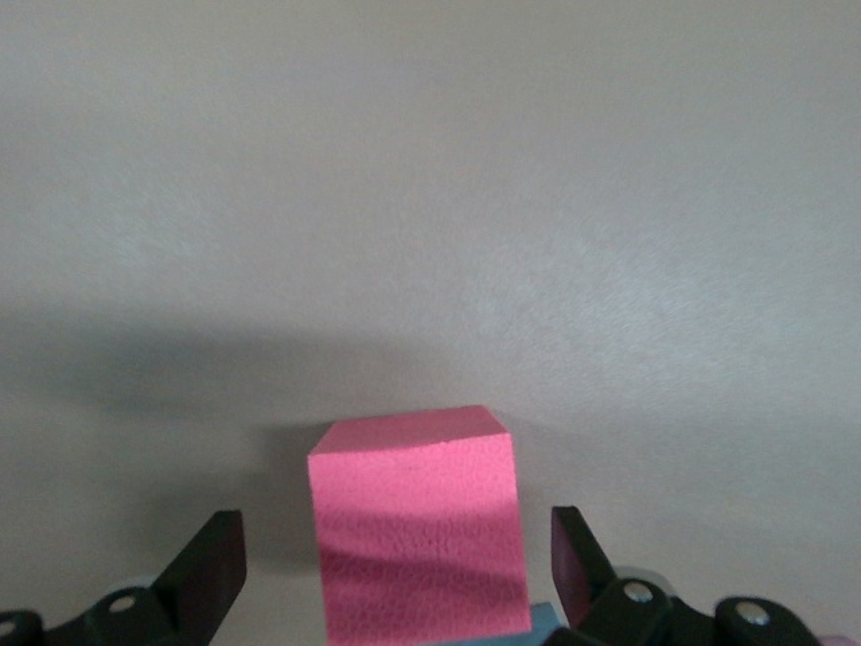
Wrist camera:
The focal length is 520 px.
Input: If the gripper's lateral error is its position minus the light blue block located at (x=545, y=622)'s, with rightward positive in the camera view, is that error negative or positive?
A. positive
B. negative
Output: B
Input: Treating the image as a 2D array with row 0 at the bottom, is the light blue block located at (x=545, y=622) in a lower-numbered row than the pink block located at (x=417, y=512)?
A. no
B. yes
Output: B
